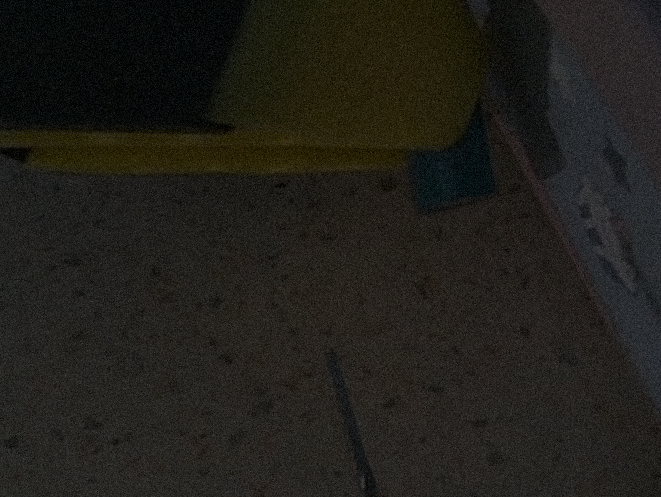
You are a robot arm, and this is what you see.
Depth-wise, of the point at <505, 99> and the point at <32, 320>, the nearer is the point at <505, 99>.
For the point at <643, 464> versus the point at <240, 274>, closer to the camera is the point at <643, 464>.
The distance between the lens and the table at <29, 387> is 6.7 inches.
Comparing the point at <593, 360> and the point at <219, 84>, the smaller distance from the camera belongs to the point at <219, 84>.
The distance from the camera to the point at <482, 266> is 5.9 inches.
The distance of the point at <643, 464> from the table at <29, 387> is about 4.7 inches.
